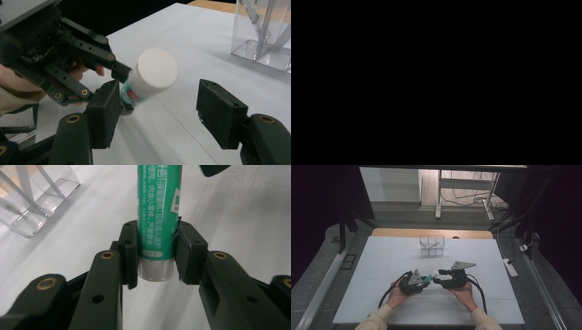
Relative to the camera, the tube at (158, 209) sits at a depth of 0.077m.
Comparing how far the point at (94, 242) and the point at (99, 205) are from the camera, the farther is the point at (99, 205).
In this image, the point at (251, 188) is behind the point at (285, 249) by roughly 0.047m.
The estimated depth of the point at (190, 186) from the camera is 0.216m.
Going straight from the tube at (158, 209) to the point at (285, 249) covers 0.157m.
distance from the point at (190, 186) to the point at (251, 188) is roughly 0.079m
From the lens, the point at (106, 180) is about 0.255m away.
